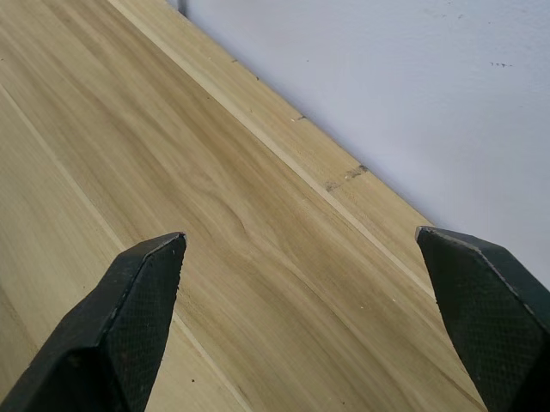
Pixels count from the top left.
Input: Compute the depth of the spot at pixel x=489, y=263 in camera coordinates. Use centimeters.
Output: 7.0 cm.
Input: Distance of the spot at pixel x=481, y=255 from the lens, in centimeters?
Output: 7.3 cm.
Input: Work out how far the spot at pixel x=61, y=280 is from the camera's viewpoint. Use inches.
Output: 8.3 in.
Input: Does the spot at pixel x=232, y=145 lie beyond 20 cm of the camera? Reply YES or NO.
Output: YES.
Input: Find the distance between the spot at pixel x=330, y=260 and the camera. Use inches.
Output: 9.3 in.
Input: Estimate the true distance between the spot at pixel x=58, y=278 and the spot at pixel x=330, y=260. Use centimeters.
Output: 17.8 cm.
